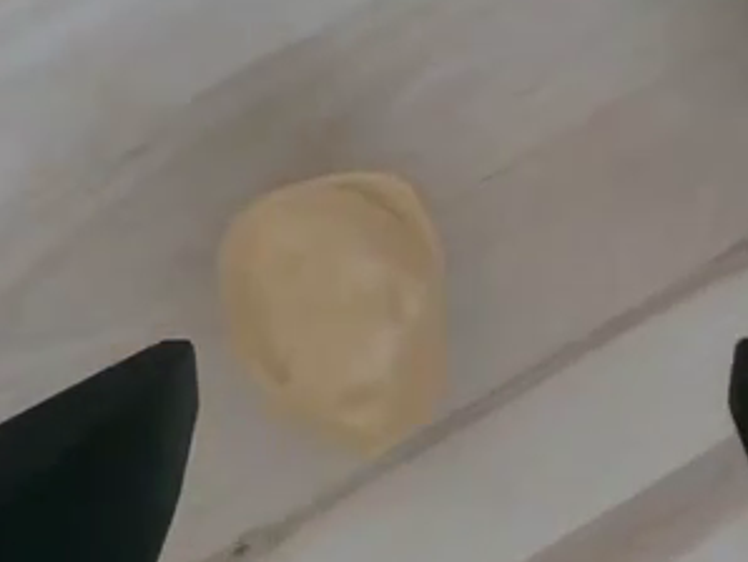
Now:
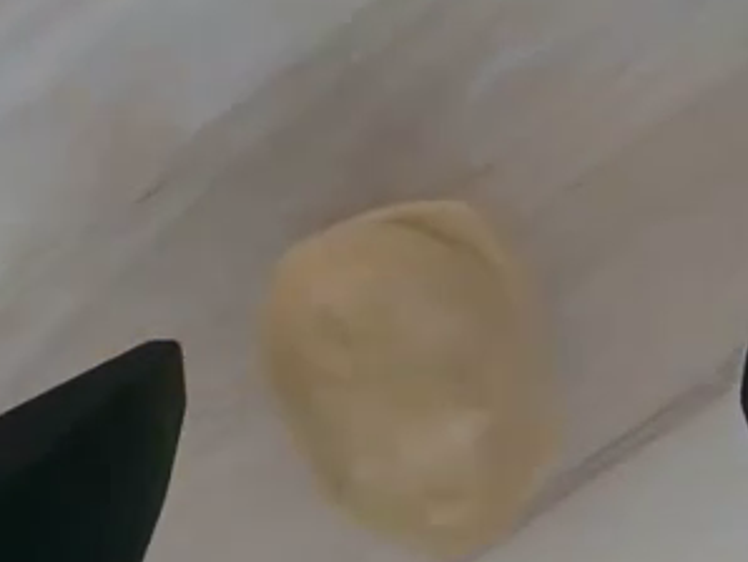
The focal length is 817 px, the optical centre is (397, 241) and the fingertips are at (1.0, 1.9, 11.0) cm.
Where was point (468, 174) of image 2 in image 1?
[398, 159]
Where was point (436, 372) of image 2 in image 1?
[369, 307]
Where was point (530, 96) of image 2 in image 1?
[449, 105]
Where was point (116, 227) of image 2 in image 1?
[102, 174]
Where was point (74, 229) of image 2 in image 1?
[67, 172]
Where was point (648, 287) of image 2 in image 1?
[536, 261]
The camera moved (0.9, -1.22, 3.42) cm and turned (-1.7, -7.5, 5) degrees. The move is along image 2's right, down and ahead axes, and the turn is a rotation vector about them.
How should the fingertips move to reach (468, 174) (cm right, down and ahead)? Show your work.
Same point in image 1: (398, 159)
Lens distortion: small
With the camera's turn undone = (398, 159) rotated by (1.7, 7.5, -5) degrees = (497, 129)
Disparity in y = 129 − 174 = -45 px
Pixels from centre = 129 − 241 = -112 px
Depth = (focal length × move down − pixels from centre × move ahead) / disparity = (817 × (-1.22) − (-112) × 3.42) / (-45) = (-996.74 − (-383.04)) / (-45) = -613.7 / (-45) = 13.6 cm
Right of the camera = (x − centre x) × depth / focal length = (468 − 397) × 13.6 / 817 = 1.2 cm
Down from the camera = (y − centre y) × depth / focal length = (174 − 241) × 13.6 / 817 = -1.1 cm
From the fingertips = (right, down, depth) − fingertips = (1.2, -1.1, 13.6) − (1.0, 1.9, 11.0) = (0.2, -3.0, 2.6) cm
If I closed now, would that point be between the fingertips? no
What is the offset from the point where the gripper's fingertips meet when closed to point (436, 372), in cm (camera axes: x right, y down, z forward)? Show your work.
Same point in image 1: (369, 307)
Lens distortion: small
With the camera's turn undone = (369, 307) rotated by (1.7, 7.5, -5) degrees = (481, 280)
Disparity in y = 280 − 372 = -92 px
Pixels from centre = 280 − 241 = 39 px
Depth = (focal length × move down − pixels from centre × move ahead) / disparity = (817 × (-1.22) − 39 × 3.42) / (-92) = (-996.74 − 133.38) / (-92) = -1130.12 / (-92) = 12.3 cm
Right of the camera = (x − centre x) × depth / focal length = (436 − 397) × 12.3 / 817 = 0.6 cm
Down from the camera = (y − centre y) × depth / focal length = (372 − 241) × 12.3 / 817 = 2.0 cm
From the fingertips = (right, down, depth) − fingertips = (0.6, 2.0, 12.3) − (1.0, 1.9, 11.0) = (-0.4, 0.1, 1.3) cm
If I closed now, would that point be between the fingertips? maybe
